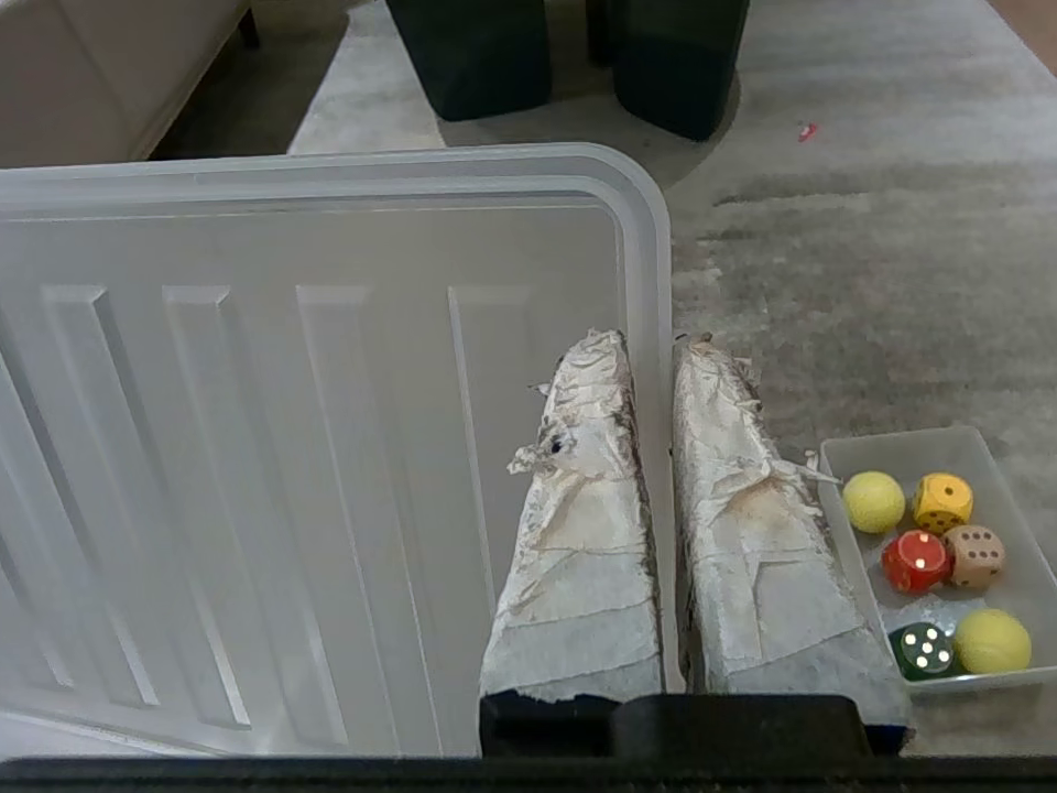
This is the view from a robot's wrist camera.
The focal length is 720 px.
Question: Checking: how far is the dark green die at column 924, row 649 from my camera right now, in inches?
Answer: approximately 26.3 inches

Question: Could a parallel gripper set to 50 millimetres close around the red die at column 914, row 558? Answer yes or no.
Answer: no

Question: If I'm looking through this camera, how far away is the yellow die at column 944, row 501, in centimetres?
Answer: approximately 76.0 centimetres

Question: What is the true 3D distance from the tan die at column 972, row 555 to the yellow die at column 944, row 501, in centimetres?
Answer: approximately 6.3 centimetres

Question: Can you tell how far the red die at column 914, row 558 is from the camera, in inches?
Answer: approximately 28.5 inches

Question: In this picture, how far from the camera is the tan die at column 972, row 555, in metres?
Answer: approximately 0.725 metres

